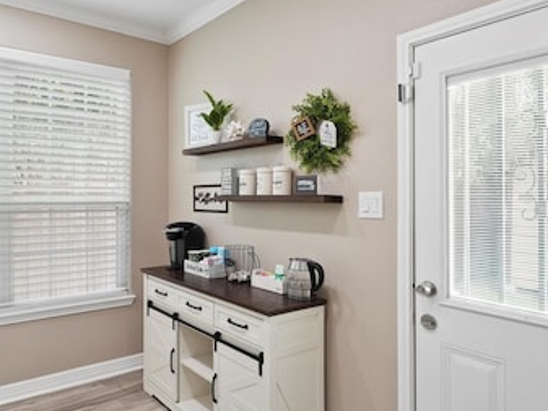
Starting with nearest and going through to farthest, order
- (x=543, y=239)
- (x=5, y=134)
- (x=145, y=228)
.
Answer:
(x=543, y=239), (x=5, y=134), (x=145, y=228)

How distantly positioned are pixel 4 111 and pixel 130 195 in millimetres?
1097

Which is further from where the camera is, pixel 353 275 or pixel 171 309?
pixel 171 309

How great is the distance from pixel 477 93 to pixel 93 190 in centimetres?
255

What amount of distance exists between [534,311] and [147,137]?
2.78 m

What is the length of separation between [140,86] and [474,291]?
2.73m

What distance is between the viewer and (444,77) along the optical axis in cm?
186

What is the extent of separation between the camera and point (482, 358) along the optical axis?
180 cm

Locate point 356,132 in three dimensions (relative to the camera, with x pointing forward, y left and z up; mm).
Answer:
(2169, -380, 356)

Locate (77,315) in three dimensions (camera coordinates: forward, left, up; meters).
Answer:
(3.05, 1.47, -0.82)

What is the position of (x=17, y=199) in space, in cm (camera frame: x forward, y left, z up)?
(273, 176, 4)

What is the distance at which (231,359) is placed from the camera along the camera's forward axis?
2.23 meters

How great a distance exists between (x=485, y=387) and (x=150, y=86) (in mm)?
2954

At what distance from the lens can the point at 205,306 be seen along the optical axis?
7.87ft

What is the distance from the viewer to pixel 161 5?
2.99 m

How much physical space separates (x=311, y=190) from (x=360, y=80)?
592 millimetres

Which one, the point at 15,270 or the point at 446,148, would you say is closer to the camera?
the point at 446,148

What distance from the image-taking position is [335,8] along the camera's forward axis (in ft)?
7.43

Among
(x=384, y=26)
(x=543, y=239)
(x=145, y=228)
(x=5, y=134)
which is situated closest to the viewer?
(x=543, y=239)

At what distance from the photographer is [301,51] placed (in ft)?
8.00

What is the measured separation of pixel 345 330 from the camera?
222 cm

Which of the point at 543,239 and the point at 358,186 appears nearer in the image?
the point at 543,239

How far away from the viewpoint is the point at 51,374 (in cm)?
291
